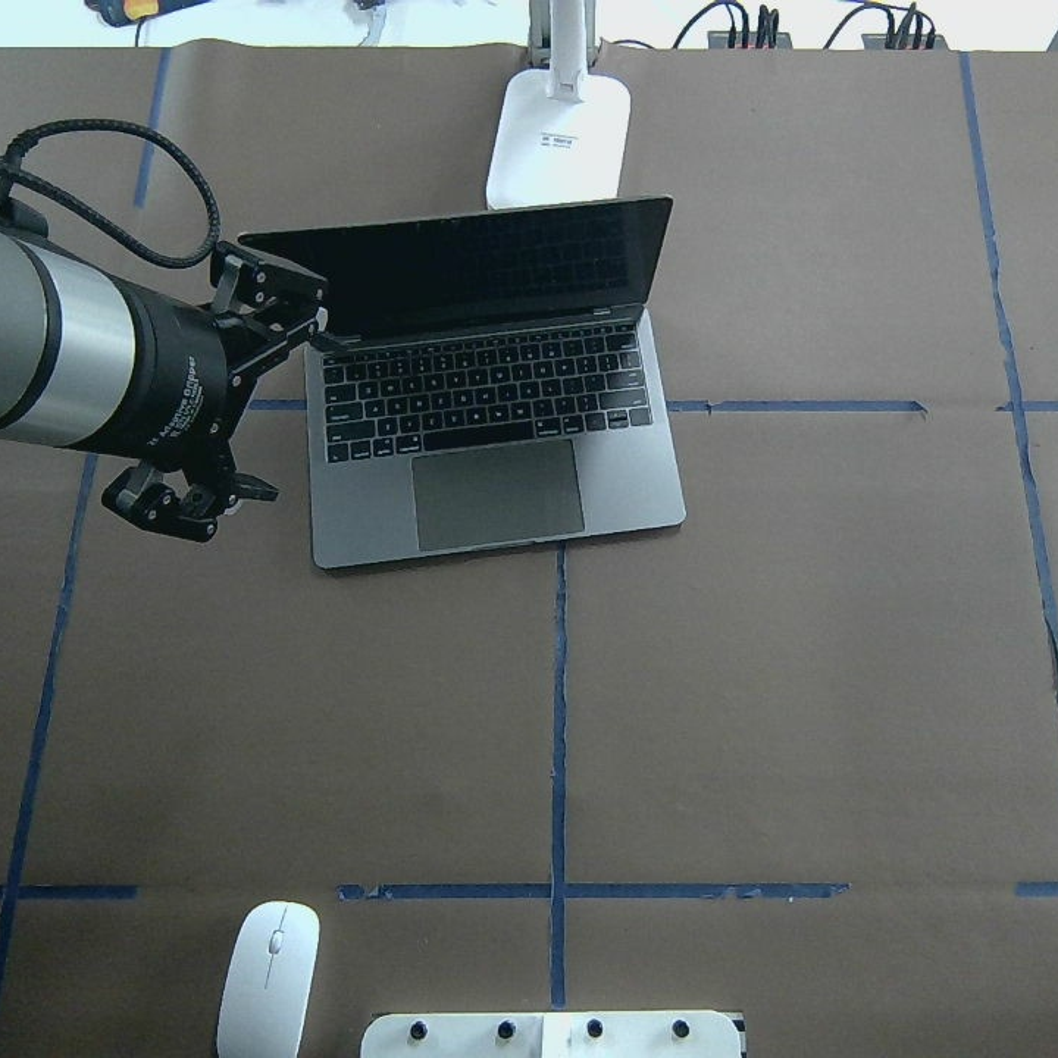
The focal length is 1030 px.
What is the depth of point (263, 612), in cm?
82.8
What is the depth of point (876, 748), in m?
0.795
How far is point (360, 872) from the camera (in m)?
0.762
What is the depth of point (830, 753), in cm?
79.2
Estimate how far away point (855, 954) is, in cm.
74.3
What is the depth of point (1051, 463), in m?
0.885
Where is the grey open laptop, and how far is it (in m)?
(473, 379), 0.895 m
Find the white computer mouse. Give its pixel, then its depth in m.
(269, 986), 0.706 m
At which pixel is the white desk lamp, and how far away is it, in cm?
(560, 132), 97.0 cm
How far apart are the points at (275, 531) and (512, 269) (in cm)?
30.7
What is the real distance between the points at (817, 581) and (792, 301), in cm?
26.7
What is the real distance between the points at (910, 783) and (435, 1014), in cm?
38.8
